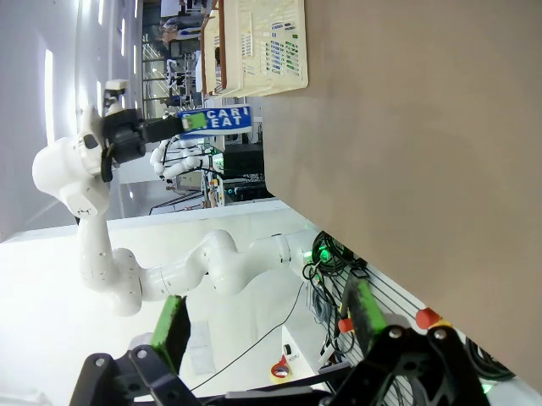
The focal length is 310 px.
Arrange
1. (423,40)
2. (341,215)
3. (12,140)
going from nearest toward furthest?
(423,40)
(341,215)
(12,140)

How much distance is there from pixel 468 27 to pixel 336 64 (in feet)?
1.05

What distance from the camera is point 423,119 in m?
0.37

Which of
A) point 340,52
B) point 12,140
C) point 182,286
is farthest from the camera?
point 12,140

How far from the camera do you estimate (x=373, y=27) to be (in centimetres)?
41.6

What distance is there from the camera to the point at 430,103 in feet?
1.14

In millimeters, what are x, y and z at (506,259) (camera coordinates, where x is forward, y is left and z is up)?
(264, -267, -56)

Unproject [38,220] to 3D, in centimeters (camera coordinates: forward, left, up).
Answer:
(220.1, 208.5, -9.7)

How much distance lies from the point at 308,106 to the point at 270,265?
1.661 ft

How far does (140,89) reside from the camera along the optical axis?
18.630ft

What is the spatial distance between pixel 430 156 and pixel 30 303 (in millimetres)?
2439

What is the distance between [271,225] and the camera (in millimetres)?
2101

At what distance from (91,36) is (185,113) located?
190.51 inches

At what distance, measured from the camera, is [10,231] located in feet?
5.59

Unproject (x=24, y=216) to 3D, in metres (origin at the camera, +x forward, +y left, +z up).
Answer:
(1.940, 2.025, -0.054)

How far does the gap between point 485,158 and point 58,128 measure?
144.54 inches

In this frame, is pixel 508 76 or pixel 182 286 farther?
pixel 182 286

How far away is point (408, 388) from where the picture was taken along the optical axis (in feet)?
2.00

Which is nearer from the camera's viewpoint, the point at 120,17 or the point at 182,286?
the point at 182,286

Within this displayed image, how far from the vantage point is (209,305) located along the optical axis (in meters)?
2.09

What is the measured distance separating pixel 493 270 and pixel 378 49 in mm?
368

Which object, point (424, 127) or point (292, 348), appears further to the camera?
point (292, 348)

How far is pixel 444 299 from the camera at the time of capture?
0.37 m
